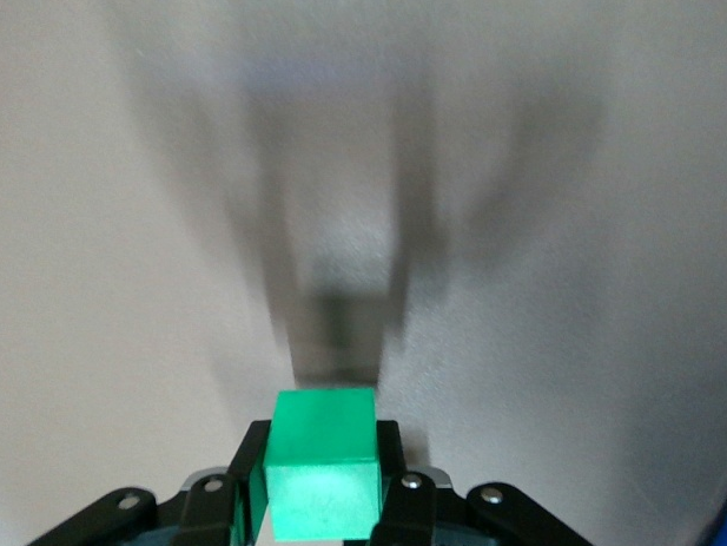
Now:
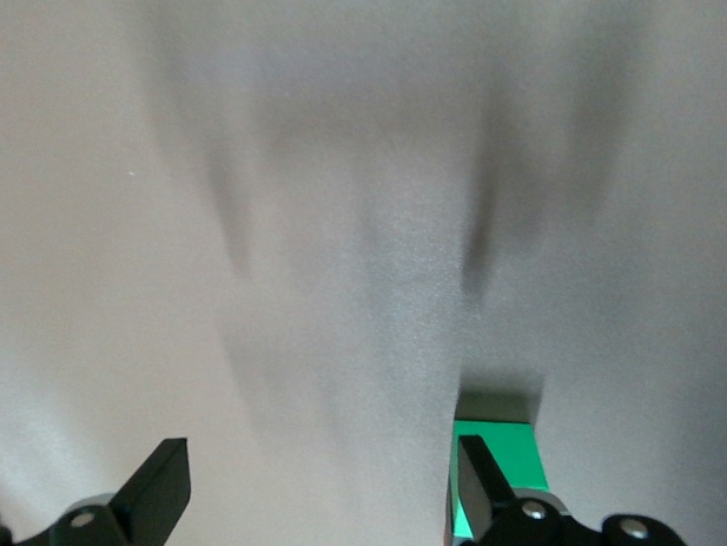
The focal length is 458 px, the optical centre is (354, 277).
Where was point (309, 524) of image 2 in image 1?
hidden
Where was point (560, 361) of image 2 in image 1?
[468, 352]
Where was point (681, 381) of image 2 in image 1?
[591, 369]
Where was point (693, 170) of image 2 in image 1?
[587, 142]
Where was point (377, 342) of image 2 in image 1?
[274, 337]
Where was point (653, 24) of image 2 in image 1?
out of view
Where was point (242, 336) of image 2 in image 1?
[125, 334]
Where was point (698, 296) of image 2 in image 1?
[601, 279]
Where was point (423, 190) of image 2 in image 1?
[306, 166]
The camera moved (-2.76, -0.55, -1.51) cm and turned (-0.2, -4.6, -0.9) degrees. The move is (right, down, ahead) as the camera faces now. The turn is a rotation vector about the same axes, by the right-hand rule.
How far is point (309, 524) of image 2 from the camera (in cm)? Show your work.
Same point in image 1: hidden, so can't triangulate
Depth ≈ 27.5 cm
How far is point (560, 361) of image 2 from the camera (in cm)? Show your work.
Same point in image 1: (468, 352)
Lens distortion: small
Corrected for the turn = (468, 352) rotated by (0.2, 4.6, 0.9) degrees = (507, 354)
Parallax in x = 507 - 560 = -53 px
Pixels from centre = 507 - 354 = 153 px
Depth = (focal length × move right - pixels from centre × move ahead) / parallax = (458 × (-2.76) - 153 × (-1.51)) / (-53) = (-1264.08 - (-231.03)) / (-53) = -1033.05 / (-53) = 19.5 cm
